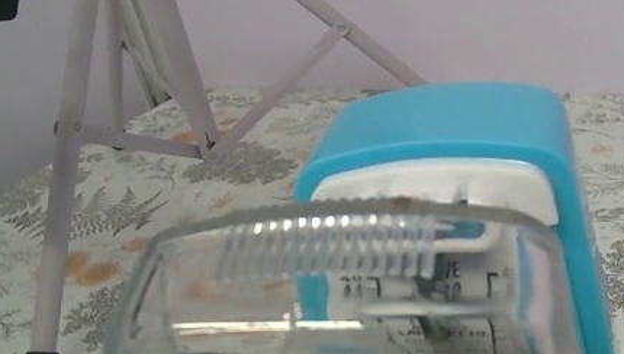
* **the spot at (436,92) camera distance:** 9.6 centimeters.
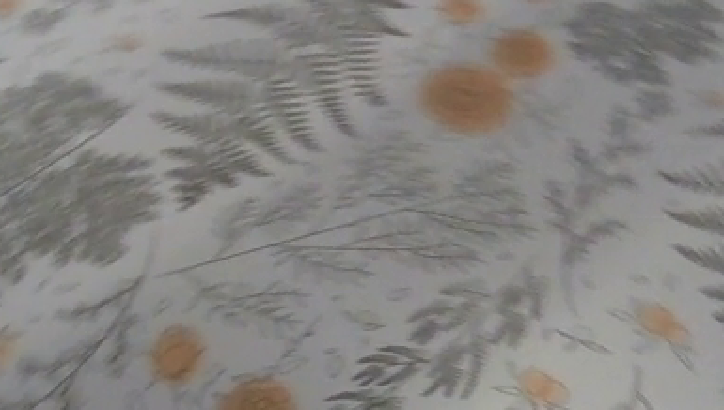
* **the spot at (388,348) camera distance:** 30.6 centimeters.
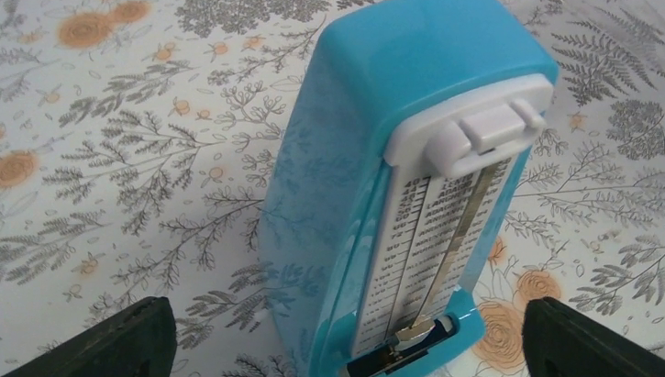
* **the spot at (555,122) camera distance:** 31.7 centimeters.
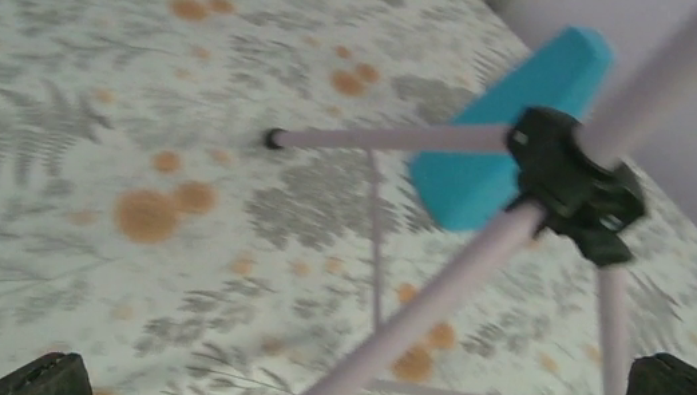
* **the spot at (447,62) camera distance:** 73.5 centimeters.
